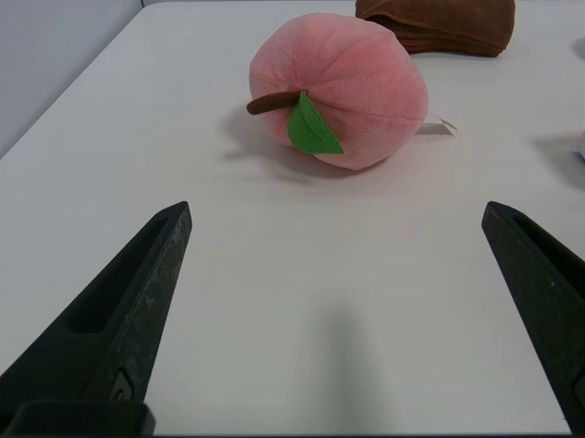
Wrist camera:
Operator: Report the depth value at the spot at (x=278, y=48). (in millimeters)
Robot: 255 millimeters
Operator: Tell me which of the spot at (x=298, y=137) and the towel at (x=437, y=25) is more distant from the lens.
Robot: The towel at (x=437, y=25)
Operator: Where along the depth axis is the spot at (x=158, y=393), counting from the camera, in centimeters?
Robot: 17.5 centimeters
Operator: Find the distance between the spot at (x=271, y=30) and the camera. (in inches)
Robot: 19.3 inches
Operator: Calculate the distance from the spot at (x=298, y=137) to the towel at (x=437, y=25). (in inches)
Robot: 9.6 inches
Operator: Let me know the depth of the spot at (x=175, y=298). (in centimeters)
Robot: 21.2 centimeters
